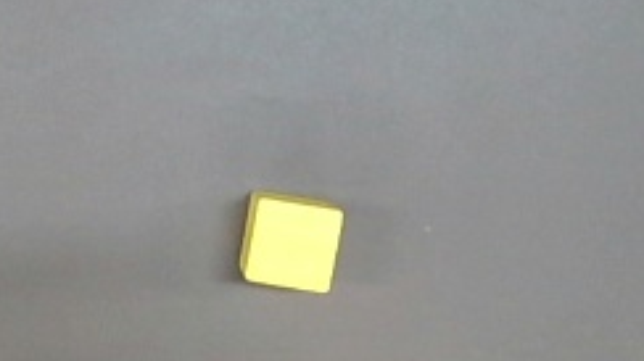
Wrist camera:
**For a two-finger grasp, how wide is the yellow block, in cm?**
5.4 centimeters

